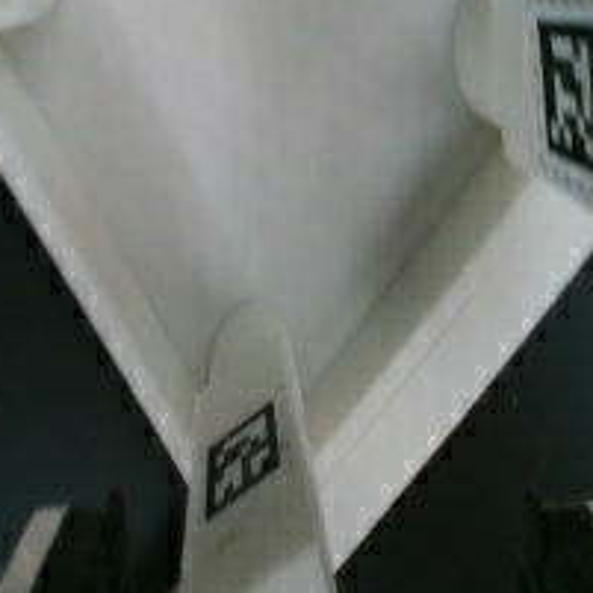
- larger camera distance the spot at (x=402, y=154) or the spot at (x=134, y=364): the spot at (x=402, y=154)
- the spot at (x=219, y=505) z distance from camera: 11 cm
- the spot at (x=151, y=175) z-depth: 16 cm
